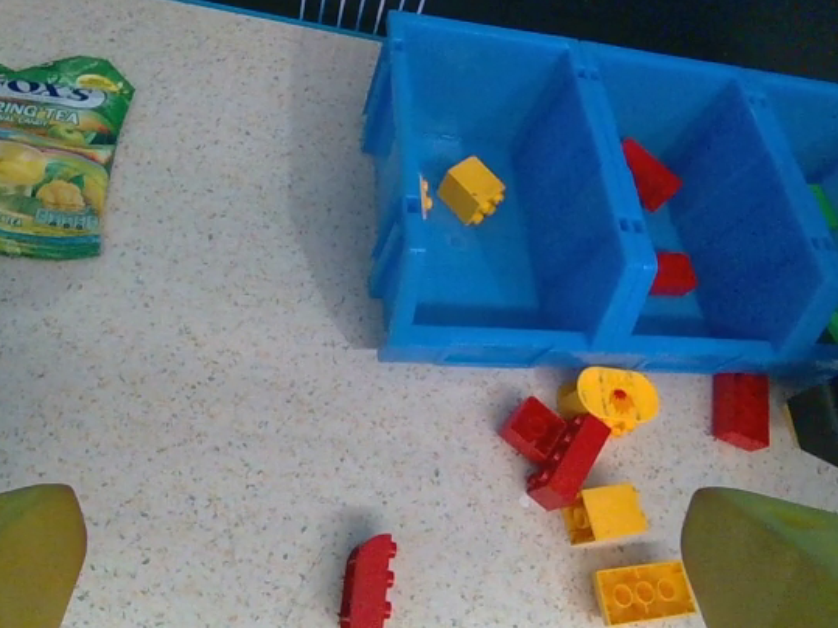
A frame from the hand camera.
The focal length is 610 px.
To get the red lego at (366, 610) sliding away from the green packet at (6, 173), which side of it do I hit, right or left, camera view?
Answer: left
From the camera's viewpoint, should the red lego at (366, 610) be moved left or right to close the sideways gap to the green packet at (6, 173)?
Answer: left
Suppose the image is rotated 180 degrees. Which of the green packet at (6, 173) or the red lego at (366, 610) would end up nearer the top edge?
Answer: the red lego
